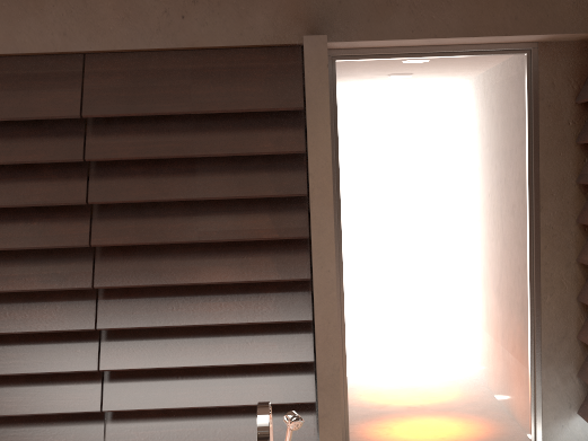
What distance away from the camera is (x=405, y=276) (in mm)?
4857

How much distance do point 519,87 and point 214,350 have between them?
6.26 feet

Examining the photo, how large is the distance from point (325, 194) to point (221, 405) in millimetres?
1085

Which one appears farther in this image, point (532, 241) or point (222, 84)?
point (532, 241)

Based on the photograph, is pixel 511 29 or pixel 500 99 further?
pixel 500 99

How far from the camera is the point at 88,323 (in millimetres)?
4531

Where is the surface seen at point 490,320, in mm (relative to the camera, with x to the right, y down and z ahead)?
(964, 492, 4861)

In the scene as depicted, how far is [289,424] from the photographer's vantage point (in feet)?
9.70

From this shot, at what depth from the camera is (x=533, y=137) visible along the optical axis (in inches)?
188

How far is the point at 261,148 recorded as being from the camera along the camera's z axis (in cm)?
448

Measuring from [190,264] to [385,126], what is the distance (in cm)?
115

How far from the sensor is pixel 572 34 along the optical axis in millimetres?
4527

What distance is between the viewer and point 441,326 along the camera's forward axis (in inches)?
191

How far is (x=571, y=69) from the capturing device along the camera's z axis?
4767mm

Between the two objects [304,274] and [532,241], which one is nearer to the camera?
[304,274]

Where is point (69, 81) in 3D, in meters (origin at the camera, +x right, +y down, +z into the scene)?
(-1.00, -0.61, 4.56)

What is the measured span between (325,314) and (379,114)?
1.07 m

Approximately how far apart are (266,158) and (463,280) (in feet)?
3.75

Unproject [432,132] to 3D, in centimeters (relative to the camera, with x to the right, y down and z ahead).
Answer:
(67, -42, 482)

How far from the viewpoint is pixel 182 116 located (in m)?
4.57

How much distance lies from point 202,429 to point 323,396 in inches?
24.7
